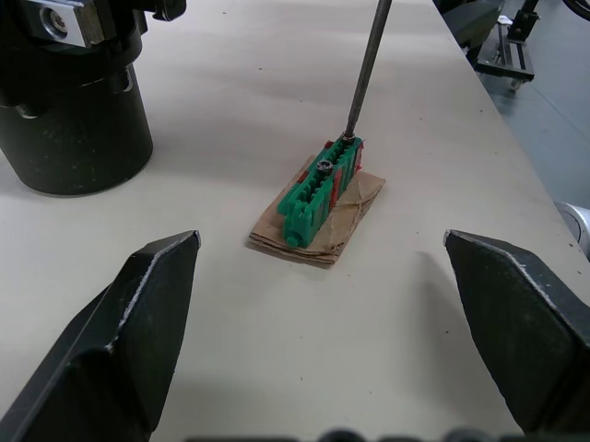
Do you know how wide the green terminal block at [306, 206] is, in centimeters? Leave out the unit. 1.3
